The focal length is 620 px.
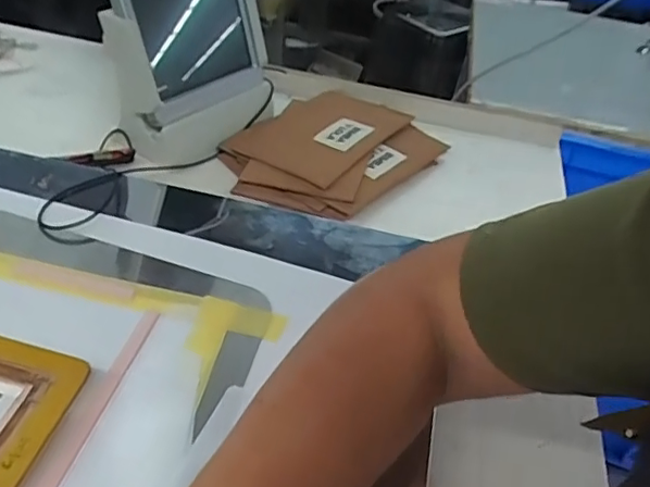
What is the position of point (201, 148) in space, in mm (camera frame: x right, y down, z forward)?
(-122, -94, 612)

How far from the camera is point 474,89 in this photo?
1.018m

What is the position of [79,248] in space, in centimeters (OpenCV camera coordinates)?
(-18.7, 0.4, 47.0)

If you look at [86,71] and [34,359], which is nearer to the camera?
[34,359]

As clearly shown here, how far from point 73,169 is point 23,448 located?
283mm

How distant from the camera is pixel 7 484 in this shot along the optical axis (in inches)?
12.10

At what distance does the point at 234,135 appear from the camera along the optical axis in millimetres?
615

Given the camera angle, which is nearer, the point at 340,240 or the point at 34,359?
the point at 34,359

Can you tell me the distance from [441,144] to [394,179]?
85 millimetres

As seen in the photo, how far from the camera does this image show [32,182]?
0.521 metres

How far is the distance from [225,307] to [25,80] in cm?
45.7

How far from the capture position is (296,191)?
1.858 ft

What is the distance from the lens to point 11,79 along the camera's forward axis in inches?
27.95

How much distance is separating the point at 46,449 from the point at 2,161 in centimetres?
30.6

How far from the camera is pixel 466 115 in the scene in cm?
71.1

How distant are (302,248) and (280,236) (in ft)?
0.072

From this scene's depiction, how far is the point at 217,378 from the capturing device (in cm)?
38.9

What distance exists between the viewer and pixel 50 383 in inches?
13.95

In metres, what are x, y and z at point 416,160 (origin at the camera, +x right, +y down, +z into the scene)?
(0.096, -0.087, 0.644)

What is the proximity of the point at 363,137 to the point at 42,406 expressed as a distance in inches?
16.17

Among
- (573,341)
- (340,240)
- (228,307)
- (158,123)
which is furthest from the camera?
(158,123)

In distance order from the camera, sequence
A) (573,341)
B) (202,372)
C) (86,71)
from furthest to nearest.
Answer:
(86,71), (202,372), (573,341)

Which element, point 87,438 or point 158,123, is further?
point 158,123
